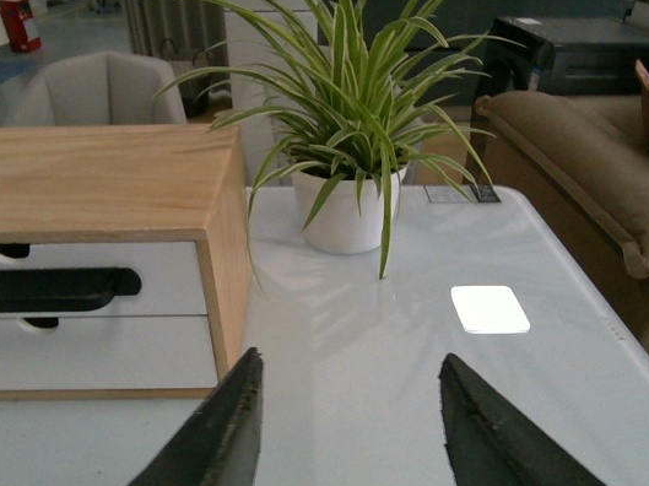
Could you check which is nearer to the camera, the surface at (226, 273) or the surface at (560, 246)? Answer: surface at (226, 273)
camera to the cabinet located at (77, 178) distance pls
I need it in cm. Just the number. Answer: 47.9
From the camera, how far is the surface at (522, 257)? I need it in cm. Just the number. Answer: 76.7
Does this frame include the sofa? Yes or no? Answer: yes
